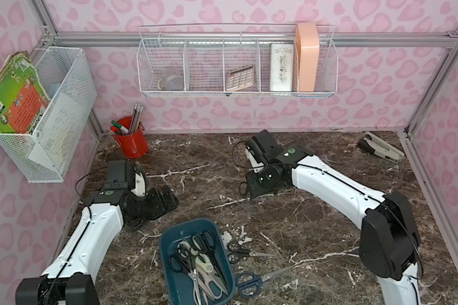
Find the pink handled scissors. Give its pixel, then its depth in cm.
(213, 289), 85.7 cm
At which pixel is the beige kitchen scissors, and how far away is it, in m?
(199, 258), 0.900 m
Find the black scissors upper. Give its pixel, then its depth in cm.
(204, 241), 92.9 cm
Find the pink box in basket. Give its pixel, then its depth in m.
(308, 35), 0.832 m
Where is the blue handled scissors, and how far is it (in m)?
(247, 283), 0.867 m
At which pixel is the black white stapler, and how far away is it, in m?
(370, 143), 1.165 m
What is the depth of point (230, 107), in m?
1.198
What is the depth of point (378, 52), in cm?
103.1
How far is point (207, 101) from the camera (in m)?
1.175
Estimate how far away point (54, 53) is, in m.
0.923
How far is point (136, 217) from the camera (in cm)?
74.9
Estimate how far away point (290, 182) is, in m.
0.682
